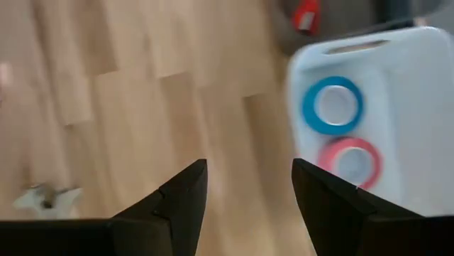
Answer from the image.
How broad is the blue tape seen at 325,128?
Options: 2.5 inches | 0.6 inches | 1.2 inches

2.5 inches

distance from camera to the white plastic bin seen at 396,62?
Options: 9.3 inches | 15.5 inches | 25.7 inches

9.3 inches

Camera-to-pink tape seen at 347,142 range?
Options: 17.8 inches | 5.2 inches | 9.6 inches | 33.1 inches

9.6 inches

